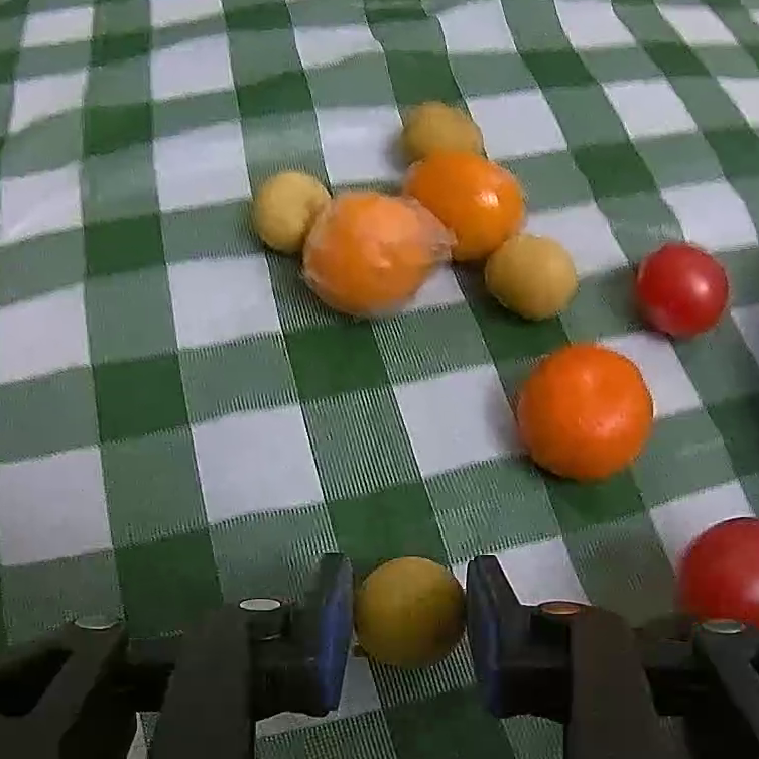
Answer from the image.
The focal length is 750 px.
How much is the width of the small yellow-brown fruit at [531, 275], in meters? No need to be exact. 0.03 m.
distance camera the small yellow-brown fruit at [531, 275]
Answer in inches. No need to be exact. 9 in.
